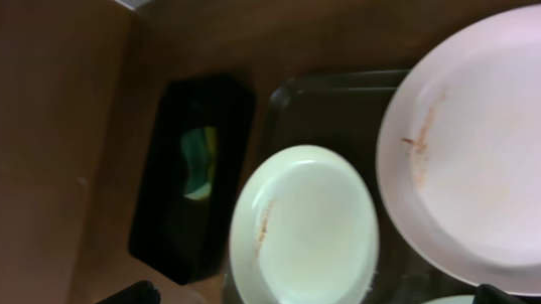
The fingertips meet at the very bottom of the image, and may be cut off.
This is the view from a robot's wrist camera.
The lateral offset of the top plate located at x=508, y=147 from the gripper fingertips is 0.14 m right.
In the pointing direction, the distance still to close between the jaws and the top plate located at x=508, y=147 is 0.16 m.
